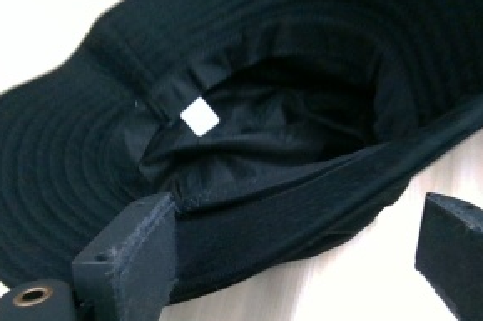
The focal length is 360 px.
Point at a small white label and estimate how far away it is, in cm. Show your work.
Pixel: (198, 117)
Opposite edges: (189, 127), (210, 108)
Span in the image = sqrt((210 - 189)^2 + (127 - 108)^2) = 28 px
Actual span: about 2.3 cm
Depth = focal length * actual span / span in the image = 360 * 2.3 / 28 = 29.6 cm
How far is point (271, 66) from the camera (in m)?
0.272
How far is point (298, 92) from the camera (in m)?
0.281
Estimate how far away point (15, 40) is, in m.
0.364
